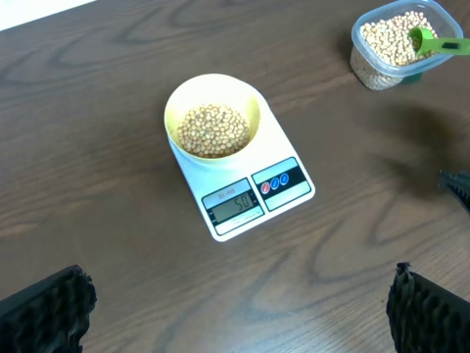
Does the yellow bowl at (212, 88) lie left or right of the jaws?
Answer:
left
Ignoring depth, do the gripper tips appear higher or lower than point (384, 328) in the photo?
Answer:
higher
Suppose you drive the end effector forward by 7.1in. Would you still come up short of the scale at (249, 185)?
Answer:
yes
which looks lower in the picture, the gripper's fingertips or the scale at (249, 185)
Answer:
the gripper's fingertips
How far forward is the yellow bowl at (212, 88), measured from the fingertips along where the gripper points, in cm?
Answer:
35.4cm
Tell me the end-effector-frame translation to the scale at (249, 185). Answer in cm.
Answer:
right by 0.7cm / down by 12.5cm / forward by 30.4cm
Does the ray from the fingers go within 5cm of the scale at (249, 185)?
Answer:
no
